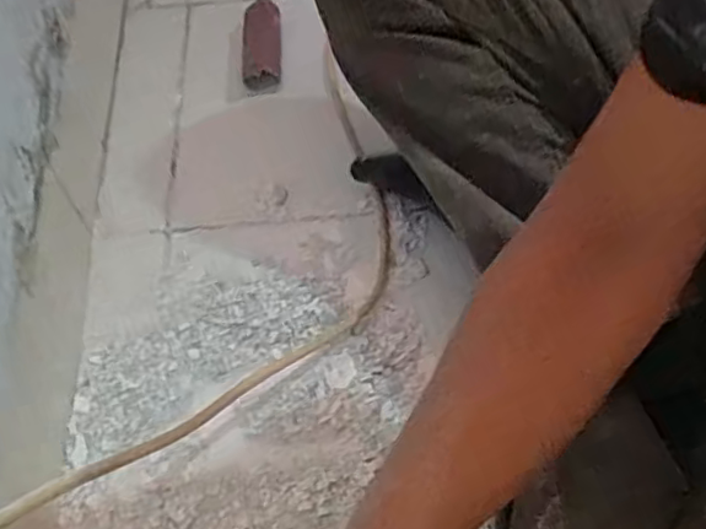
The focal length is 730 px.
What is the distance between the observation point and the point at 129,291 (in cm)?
57.1

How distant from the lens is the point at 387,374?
521 mm

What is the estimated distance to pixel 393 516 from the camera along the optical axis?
332 millimetres

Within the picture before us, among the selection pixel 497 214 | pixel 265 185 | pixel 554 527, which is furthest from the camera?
pixel 265 185

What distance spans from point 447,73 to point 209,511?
1.063ft

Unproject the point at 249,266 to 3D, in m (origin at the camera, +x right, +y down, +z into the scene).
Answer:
(-0.082, 0.003, 0.586)

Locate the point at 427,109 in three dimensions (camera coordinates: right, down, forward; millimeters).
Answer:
(49, -99, 483)

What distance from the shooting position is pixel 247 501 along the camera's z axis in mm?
473

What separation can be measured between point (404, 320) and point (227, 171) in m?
0.220

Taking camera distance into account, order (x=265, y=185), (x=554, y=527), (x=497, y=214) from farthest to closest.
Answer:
1. (x=265, y=185)
2. (x=497, y=214)
3. (x=554, y=527)

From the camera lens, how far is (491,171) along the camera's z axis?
478 millimetres

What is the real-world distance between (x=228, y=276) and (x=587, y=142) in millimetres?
331

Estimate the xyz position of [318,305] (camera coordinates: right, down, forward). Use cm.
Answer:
(-2.6, 3.2, 55.3)

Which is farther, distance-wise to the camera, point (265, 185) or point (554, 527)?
point (265, 185)

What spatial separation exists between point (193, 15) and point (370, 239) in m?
0.378

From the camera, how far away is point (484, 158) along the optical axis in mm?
479

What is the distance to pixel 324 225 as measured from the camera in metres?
0.613

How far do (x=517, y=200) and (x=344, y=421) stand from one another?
0.620 feet

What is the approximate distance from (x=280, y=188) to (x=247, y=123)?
0.294ft

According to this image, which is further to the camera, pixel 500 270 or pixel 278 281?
pixel 278 281

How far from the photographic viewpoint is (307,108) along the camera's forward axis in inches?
27.47

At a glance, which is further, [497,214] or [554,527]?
[497,214]

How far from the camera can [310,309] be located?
1.808ft
